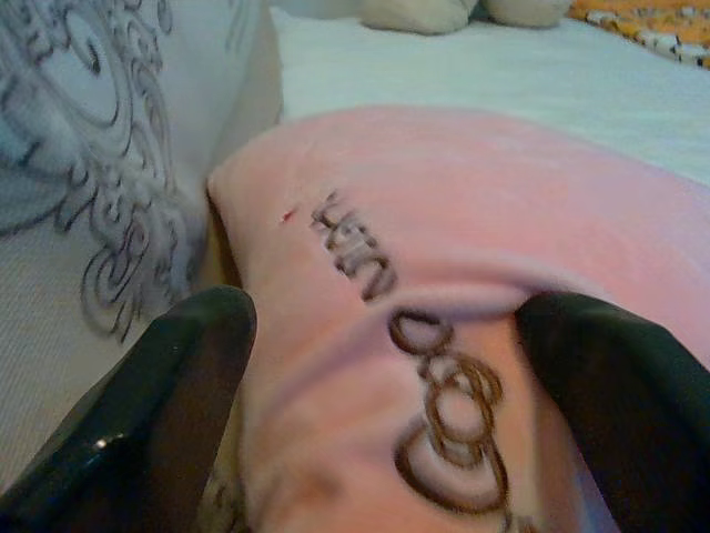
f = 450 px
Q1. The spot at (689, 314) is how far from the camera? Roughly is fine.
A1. Maybe 0.11 meters.

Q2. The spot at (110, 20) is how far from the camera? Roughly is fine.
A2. Maybe 0.18 meters.

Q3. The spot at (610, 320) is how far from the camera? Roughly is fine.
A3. Maybe 0.08 meters.

